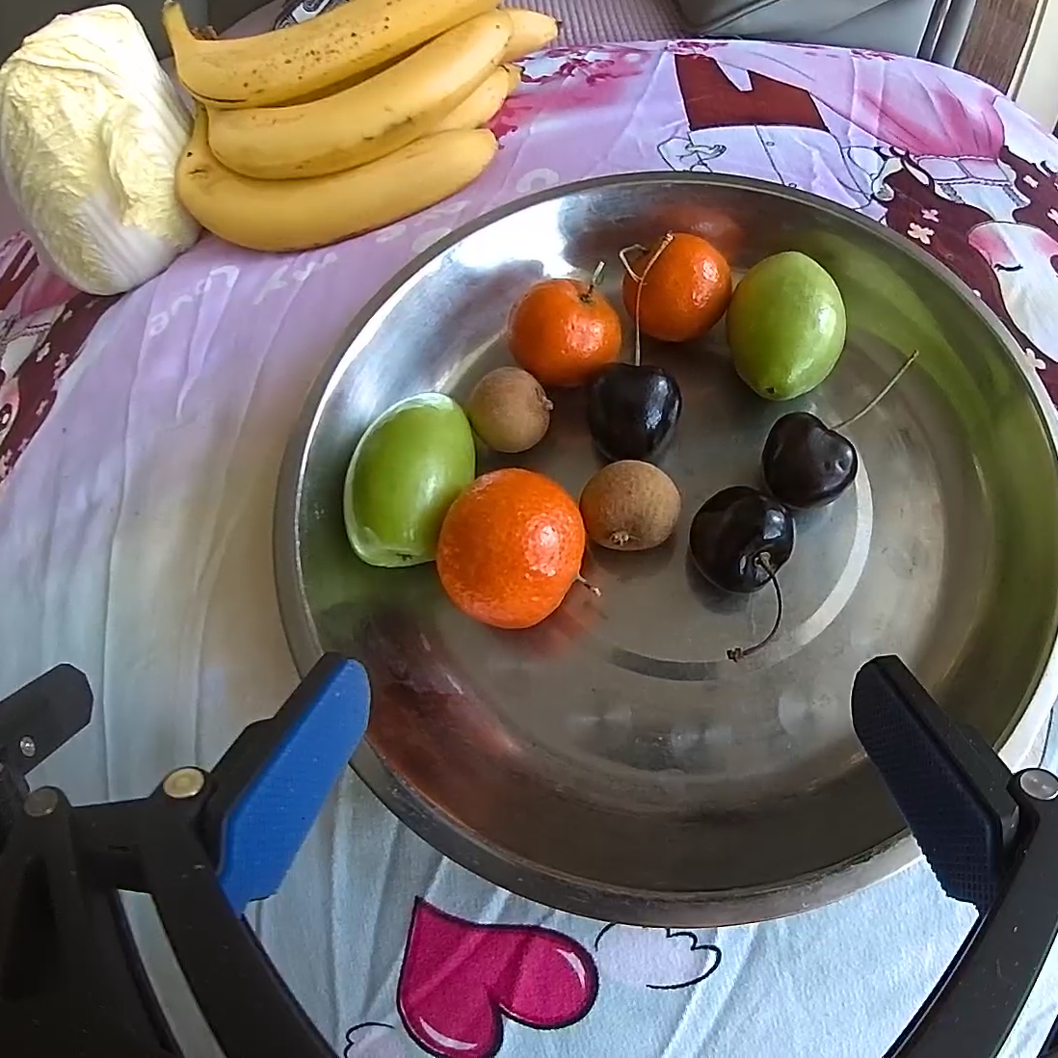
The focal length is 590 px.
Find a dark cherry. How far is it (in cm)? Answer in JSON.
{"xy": [634, 403], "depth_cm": 17.1}
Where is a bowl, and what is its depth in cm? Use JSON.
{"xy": [619, 773], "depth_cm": 14.4}
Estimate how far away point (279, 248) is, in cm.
24.3
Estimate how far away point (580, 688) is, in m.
0.155
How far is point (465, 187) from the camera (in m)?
0.261
